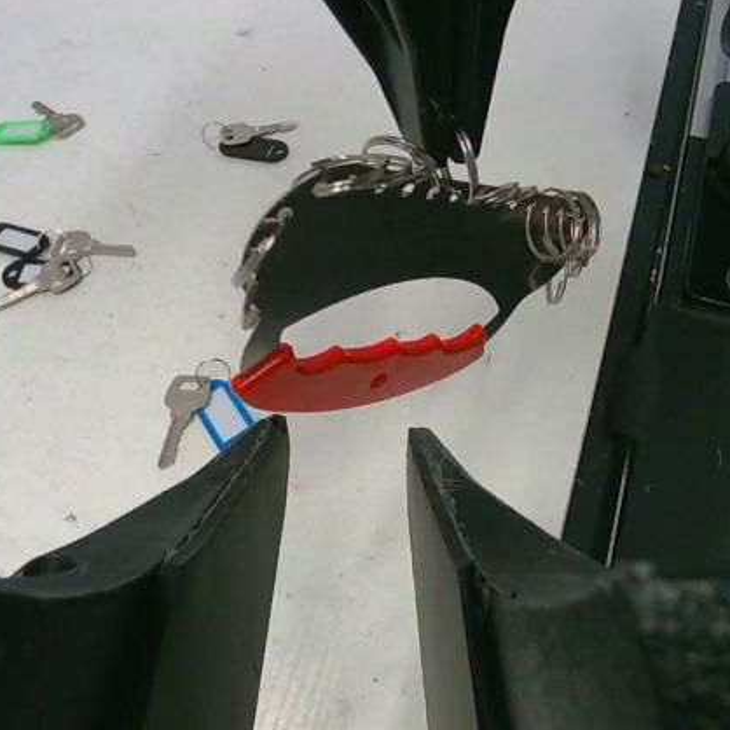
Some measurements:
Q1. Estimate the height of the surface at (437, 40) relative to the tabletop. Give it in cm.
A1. Approx. 22 centimetres

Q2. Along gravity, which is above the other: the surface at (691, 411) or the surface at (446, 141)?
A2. The surface at (446, 141)

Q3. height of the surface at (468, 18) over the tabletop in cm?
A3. Approx. 23 centimetres

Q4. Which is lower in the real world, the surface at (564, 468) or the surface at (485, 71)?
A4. The surface at (564, 468)

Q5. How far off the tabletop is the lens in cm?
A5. Approx. 31 centimetres

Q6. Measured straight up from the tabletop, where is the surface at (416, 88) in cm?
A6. Approx. 21 centimetres

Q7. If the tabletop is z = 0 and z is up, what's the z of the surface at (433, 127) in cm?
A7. Approx. 20 centimetres

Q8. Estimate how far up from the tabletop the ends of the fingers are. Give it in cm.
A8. Approx. 18 centimetres

